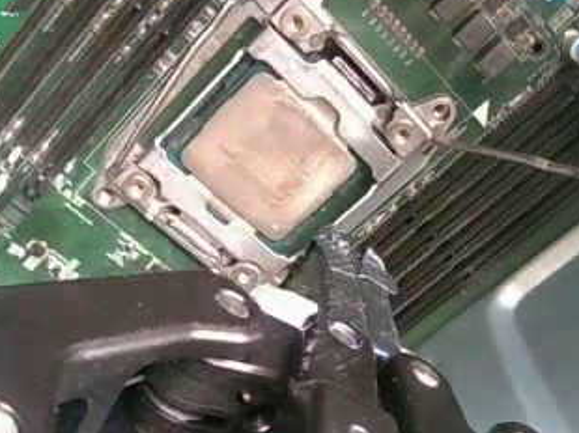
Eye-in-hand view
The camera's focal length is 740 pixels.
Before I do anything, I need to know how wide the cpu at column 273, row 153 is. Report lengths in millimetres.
Approximately 43mm.
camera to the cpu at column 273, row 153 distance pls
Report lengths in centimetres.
It's about 22.6cm away.
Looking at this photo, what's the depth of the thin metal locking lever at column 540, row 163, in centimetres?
The thin metal locking lever at column 540, row 163 sits about 22.9cm away.
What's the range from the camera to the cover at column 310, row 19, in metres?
That's 0.208m.
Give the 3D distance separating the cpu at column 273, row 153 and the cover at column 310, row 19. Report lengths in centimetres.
About 4.0cm apart.
